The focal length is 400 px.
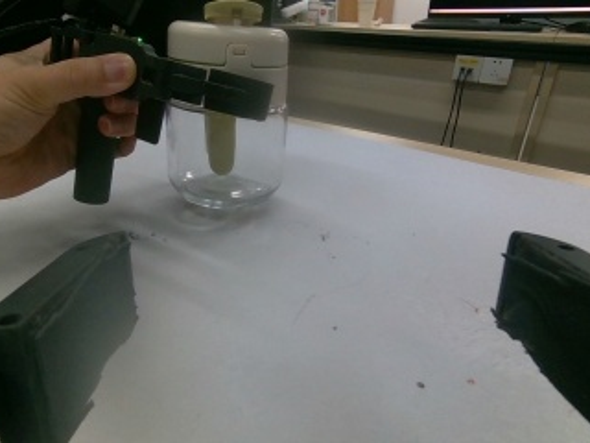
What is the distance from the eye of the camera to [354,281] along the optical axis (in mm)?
232

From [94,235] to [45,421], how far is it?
0.770ft

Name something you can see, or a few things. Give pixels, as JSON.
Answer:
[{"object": "clear glass jar", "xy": [224, 155]}]

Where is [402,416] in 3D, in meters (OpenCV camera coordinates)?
(0.042, 0.076, 0.157)

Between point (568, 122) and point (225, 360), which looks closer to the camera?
point (225, 360)

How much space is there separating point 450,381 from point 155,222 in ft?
0.698

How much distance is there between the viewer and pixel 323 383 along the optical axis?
17.0 centimetres

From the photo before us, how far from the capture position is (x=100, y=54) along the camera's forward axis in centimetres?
20.8

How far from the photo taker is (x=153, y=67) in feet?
0.660

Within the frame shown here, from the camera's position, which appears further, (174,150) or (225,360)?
(174,150)

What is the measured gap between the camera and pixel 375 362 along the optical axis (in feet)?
0.590

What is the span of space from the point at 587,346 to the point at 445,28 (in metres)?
1.505

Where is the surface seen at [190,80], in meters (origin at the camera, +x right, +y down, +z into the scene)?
(-0.056, -0.075, 0.211)

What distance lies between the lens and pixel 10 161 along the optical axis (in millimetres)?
221

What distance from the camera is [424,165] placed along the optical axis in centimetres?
40.2

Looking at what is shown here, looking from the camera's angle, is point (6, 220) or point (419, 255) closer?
point (419, 255)

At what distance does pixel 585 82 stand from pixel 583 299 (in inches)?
57.95

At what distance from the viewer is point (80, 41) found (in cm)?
21.1
